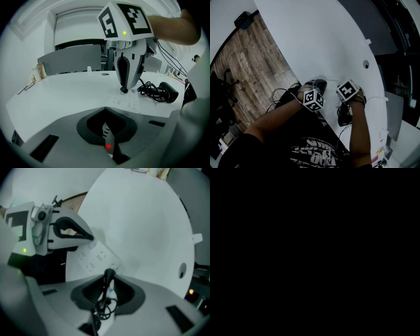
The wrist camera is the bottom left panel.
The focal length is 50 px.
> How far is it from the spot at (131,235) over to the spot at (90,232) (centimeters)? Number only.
11.8
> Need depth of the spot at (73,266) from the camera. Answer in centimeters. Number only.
21.1
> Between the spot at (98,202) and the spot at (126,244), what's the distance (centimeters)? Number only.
19.9
